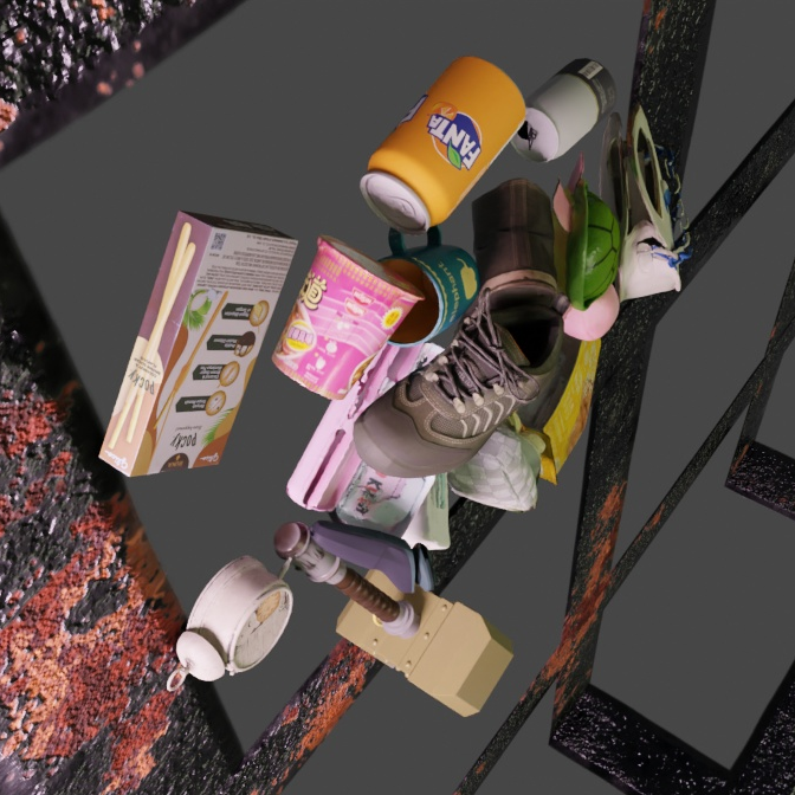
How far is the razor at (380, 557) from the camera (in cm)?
105.3
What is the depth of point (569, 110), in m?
1.032
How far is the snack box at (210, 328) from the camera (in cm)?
78.6
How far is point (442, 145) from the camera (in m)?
0.854
